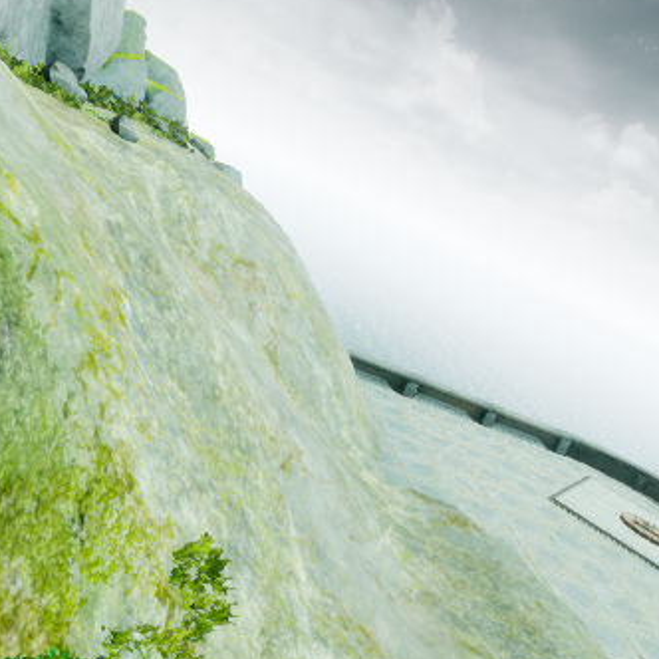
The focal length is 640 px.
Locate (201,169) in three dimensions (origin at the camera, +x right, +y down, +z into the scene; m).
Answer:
(-3.75, -4.65, 19.20)

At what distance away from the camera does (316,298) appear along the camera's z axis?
20330 millimetres

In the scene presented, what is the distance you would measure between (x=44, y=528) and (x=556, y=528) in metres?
16.5

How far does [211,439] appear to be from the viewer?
8.25 meters

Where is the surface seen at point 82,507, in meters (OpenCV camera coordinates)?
(-2.15, 1.57, 5.50)

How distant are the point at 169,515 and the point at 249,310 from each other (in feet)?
29.0

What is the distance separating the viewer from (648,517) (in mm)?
23063

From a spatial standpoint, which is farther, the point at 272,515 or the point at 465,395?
the point at 465,395

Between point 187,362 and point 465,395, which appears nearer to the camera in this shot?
point 187,362

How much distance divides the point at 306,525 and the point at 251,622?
9.01 feet

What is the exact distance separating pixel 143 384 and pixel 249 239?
993cm

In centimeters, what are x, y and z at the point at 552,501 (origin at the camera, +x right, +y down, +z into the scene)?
(741, 574, 2053)

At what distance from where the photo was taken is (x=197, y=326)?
9.31 meters

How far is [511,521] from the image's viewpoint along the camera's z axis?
17.5m

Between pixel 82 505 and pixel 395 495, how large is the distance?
1086cm

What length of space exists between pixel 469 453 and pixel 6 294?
61.3 feet

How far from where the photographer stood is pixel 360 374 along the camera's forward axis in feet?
82.1

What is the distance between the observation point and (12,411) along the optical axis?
203 inches

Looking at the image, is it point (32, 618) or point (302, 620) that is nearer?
point (32, 618)

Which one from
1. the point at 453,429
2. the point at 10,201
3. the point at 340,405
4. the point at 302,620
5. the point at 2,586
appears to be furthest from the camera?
the point at 453,429

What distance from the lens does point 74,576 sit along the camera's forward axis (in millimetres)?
5324

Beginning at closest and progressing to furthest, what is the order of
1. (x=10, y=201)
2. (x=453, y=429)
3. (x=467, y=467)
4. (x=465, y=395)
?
(x=10, y=201)
(x=467, y=467)
(x=453, y=429)
(x=465, y=395)

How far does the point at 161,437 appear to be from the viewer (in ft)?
22.1
